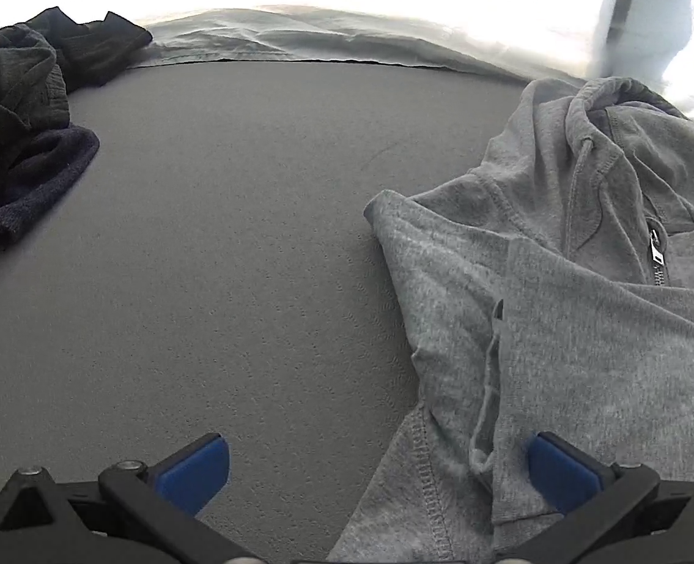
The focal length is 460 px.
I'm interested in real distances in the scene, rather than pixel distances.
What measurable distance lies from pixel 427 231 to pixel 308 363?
0.086 meters

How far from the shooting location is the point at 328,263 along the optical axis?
0.249 meters

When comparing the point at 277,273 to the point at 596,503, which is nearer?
the point at 596,503

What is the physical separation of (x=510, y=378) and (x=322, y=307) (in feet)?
0.346

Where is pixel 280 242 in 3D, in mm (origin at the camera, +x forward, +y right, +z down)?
(263, -39, -23)

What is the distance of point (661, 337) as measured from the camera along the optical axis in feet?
0.523

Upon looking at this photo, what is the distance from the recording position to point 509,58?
0.404 meters

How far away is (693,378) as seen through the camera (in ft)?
0.482

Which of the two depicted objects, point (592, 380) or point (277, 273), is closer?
point (592, 380)

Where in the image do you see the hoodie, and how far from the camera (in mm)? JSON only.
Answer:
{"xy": [625, 325], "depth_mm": 163}

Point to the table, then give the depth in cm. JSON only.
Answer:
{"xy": [233, 276], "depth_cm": 24.8}

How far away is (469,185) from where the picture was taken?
25.4 cm

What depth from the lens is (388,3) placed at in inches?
16.54

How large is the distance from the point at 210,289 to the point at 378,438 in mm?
124

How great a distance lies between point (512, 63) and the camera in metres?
0.400

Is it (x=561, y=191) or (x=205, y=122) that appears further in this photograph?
(x=205, y=122)

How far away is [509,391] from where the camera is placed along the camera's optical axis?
0.154 meters

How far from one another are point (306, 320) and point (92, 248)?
167mm

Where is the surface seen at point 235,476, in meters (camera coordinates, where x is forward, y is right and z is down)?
(0.175, -0.048, 0.080)
